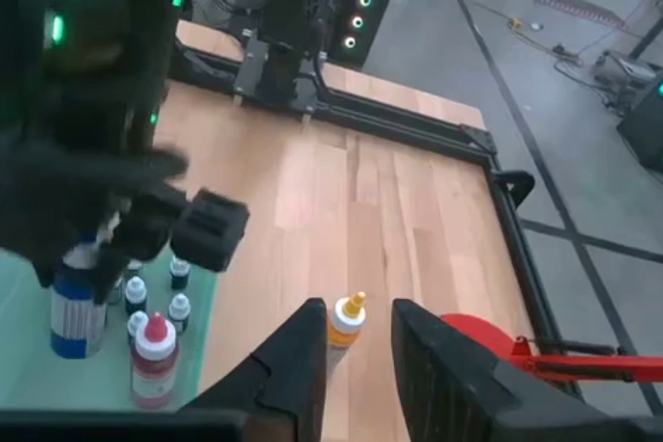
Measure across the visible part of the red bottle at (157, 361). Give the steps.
Physical size ≈ 3.0 cm
Opposite edges: (132, 361), (175, 361)
Size in pixels = 175 − 132 = 43 px
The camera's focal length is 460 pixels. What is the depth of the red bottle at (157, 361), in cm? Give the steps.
Distance from the camera = focal length × physical size / size in pixels = 460 × 3.0 / 43 = 32.1 cm
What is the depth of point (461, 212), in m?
0.679
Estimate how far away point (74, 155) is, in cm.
18.4
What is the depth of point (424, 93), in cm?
88.0
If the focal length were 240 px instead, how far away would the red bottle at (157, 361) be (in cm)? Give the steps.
Distance from the camera = focal length × physical size / size in pixels = 240 × 3.0 / 43 = 16.7 cm
